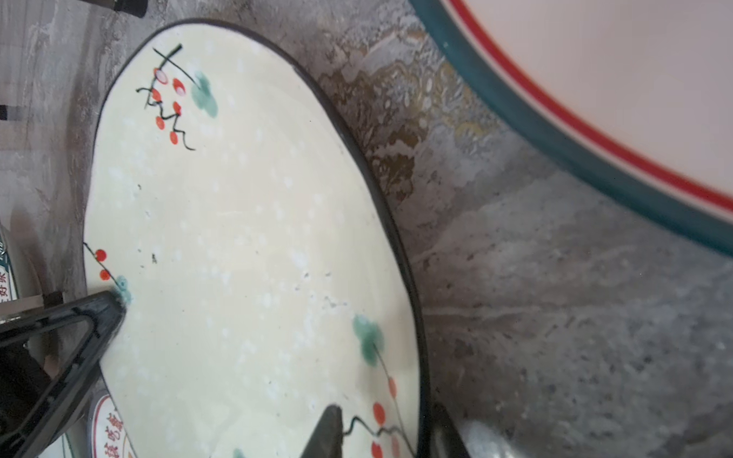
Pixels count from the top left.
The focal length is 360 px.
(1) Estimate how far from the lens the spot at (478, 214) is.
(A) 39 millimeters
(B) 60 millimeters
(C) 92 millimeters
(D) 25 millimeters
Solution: C
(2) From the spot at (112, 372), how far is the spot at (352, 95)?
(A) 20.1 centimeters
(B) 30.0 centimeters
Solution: A
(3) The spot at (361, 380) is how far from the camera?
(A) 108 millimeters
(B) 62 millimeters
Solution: A
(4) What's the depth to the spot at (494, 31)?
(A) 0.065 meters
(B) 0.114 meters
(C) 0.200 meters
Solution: A
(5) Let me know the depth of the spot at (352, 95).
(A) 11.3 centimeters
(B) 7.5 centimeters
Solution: A
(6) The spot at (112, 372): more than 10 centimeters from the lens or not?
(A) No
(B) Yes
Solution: B
